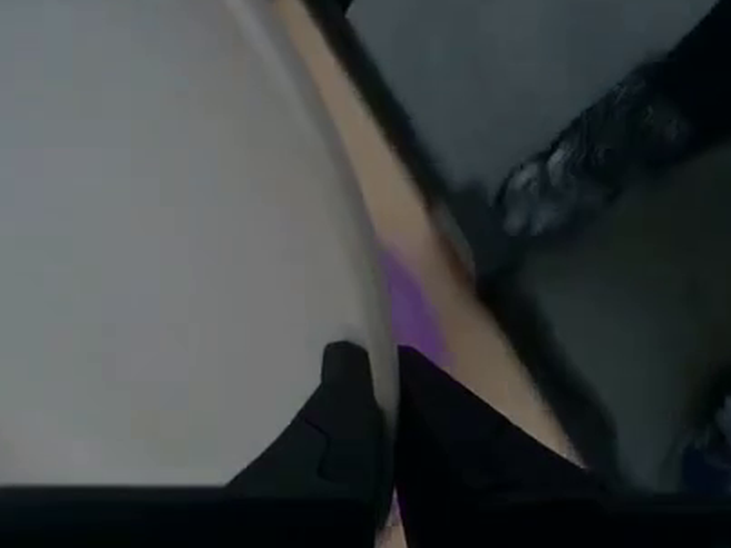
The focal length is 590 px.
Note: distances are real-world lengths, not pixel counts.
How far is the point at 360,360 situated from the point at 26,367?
121 mm

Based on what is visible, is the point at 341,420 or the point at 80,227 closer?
the point at 341,420

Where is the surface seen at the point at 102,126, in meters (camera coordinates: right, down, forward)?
(-0.059, -0.033, 0.128)

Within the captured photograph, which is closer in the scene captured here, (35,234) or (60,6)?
(60,6)

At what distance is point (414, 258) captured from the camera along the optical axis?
342 mm

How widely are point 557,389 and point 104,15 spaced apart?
273 millimetres

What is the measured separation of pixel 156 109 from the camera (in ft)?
0.395

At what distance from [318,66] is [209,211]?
0.287m

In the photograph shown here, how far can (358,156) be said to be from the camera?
0.364 metres

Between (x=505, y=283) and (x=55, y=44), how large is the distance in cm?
21.8

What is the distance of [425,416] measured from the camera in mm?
78

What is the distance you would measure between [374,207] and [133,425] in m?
0.223

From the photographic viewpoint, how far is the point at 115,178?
0.436 feet

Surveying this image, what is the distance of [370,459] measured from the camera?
66 millimetres

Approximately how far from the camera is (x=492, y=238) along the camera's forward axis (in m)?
0.283

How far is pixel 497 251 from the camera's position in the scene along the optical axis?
0.280 metres

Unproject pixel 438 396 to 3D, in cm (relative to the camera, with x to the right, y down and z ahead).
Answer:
(1.0, 1.7, 8.4)

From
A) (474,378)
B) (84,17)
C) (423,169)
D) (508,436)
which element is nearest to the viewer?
(508,436)

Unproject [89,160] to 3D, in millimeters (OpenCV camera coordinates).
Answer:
(-64, -26, 134)

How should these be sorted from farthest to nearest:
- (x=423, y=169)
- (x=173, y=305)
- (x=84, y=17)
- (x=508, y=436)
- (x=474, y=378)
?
(x=423, y=169)
(x=474, y=378)
(x=173, y=305)
(x=84, y=17)
(x=508, y=436)

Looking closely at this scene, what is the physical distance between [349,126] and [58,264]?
24.8cm

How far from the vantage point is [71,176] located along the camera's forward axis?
138 millimetres

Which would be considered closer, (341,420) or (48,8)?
(341,420)
